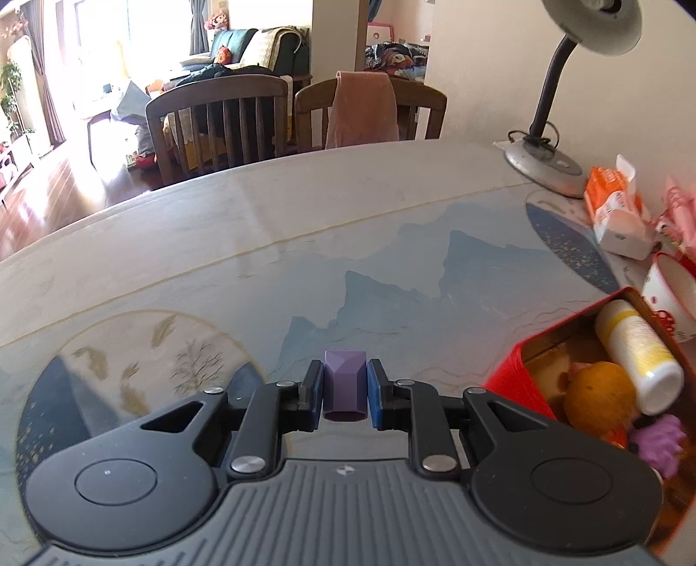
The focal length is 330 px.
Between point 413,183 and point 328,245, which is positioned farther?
point 413,183

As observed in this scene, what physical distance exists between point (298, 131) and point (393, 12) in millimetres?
4561

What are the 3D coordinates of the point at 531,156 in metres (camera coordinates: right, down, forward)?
(0.321, -0.231, 0.460)

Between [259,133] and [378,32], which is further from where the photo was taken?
[378,32]

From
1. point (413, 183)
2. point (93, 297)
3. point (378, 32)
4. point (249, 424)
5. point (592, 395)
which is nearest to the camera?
point (249, 424)

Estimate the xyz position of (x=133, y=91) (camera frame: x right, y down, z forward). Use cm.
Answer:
(-139.9, -131.8, 151.9)

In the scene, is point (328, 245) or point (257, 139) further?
point (257, 139)

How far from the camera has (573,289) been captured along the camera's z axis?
0.942 ft

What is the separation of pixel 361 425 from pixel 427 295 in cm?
12.7

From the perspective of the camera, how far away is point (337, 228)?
325 mm

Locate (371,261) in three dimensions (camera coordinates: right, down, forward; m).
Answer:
(0.024, -0.026, 0.294)

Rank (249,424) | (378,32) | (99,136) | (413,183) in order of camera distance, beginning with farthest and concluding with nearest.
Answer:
(378,32) > (99,136) > (413,183) > (249,424)

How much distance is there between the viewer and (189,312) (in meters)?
0.24

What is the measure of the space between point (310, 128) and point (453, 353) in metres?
0.72

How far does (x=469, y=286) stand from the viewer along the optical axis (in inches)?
11.08

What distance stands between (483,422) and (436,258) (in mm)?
243

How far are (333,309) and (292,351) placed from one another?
0.162 feet

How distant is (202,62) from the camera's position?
2.62 meters

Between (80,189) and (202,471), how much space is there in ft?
9.77

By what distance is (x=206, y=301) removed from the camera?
0.25m

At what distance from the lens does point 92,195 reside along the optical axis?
1.84 metres

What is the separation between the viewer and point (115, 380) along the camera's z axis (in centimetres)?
19.6

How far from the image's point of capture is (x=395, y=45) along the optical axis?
8.844 feet
